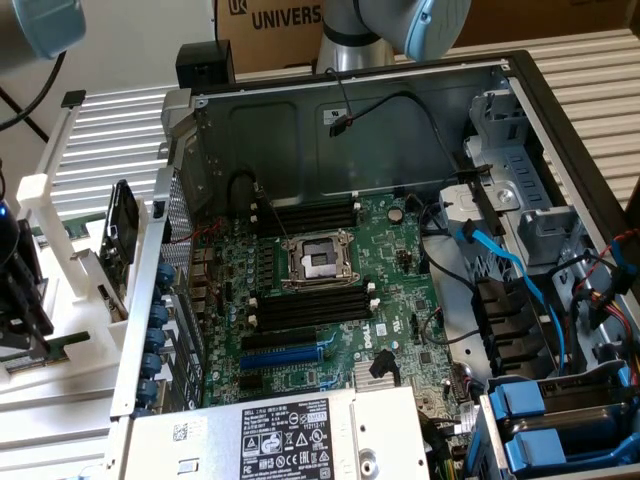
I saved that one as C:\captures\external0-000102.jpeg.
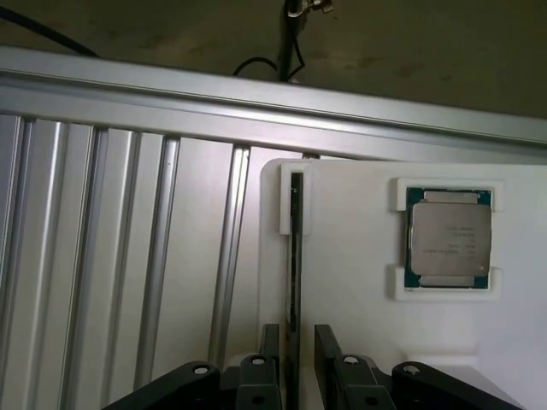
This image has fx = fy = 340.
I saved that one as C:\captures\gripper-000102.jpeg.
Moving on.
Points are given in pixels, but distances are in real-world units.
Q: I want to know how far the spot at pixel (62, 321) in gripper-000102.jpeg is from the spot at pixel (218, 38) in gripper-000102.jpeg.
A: around 106.3 cm
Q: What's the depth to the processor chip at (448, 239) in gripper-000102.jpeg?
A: around 17.2 cm
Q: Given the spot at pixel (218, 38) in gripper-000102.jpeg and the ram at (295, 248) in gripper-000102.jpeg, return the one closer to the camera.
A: the ram at (295, 248) in gripper-000102.jpeg
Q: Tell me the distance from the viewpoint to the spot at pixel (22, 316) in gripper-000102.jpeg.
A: around 18.6 cm
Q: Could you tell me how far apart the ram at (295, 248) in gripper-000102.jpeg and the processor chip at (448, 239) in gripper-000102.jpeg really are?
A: around 8.0 cm
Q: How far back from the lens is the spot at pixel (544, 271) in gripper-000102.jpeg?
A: around 18.7 cm
